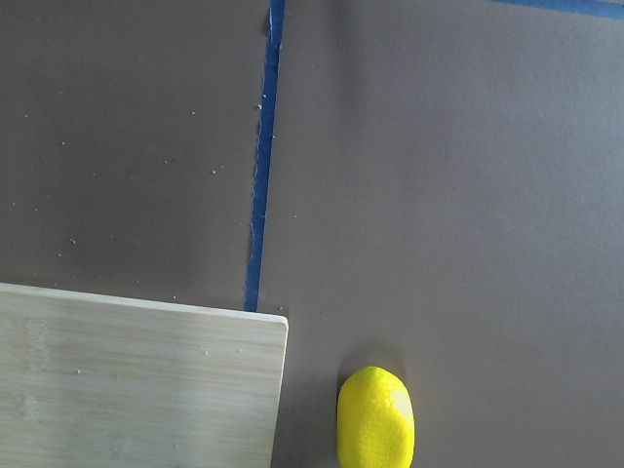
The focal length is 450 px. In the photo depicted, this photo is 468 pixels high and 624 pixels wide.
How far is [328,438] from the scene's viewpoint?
345 millimetres

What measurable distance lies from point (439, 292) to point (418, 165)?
9.6 centimetres

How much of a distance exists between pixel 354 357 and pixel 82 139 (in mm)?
251

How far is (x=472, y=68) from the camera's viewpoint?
0.322 meters

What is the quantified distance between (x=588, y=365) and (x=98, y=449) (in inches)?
14.75

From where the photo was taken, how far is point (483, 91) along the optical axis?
0.324m

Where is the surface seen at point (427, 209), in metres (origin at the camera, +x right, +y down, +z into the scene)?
(0.084, -0.017, 0.331)

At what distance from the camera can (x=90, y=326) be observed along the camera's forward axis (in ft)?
1.032

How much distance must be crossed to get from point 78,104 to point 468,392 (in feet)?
1.164

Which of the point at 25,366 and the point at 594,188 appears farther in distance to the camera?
the point at 594,188

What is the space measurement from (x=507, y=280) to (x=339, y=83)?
19.2 cm

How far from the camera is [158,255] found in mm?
325

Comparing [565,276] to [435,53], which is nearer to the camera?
[435,53]

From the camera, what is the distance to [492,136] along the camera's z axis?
0.328 metres

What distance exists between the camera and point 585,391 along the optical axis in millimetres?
353

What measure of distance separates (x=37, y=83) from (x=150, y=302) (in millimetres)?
170

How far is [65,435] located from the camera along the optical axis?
0.323m

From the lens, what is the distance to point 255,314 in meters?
0.329

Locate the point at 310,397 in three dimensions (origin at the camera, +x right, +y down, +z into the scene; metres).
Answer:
(-0.002, 0.125, 0.341)

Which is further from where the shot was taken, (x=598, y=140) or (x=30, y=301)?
(x=598, y=140)

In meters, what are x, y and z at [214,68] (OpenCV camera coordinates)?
(-0.068, -0.114, 0.314)
